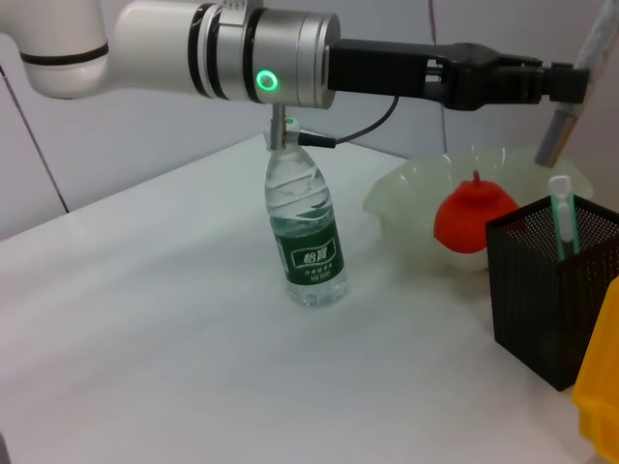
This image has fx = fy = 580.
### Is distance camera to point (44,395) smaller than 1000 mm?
Yep.

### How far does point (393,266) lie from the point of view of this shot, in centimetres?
Roughly 59.5 cm.

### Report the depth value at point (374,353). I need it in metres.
It's about 0.486 m away.

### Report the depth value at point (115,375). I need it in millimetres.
Looks like 530 mm.

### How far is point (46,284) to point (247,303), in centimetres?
Approximately 28.1 cm.

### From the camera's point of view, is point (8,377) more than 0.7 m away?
Nope.

